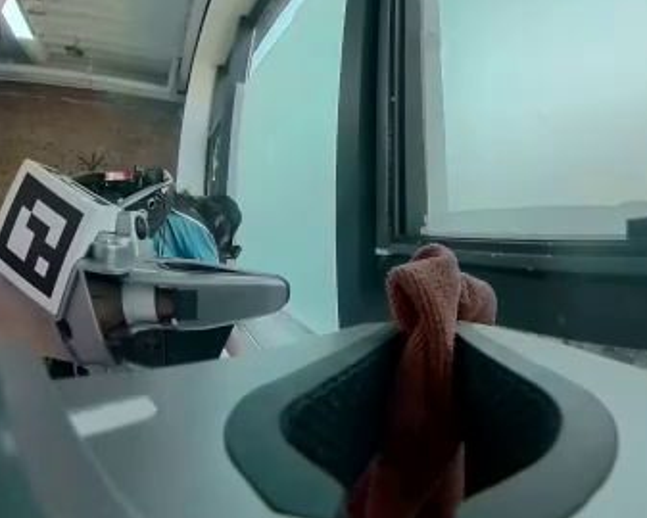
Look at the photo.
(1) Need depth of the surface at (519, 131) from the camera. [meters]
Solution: 0.303 m.
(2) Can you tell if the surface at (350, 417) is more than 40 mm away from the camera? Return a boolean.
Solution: True
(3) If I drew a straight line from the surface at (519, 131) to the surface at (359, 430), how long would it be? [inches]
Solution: About 15.6 in apart.
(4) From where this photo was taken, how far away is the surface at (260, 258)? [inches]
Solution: It's about 59.9 in away.
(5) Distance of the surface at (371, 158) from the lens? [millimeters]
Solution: 467 mm or so.
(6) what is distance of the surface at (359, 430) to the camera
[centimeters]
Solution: About 9.3 cm.
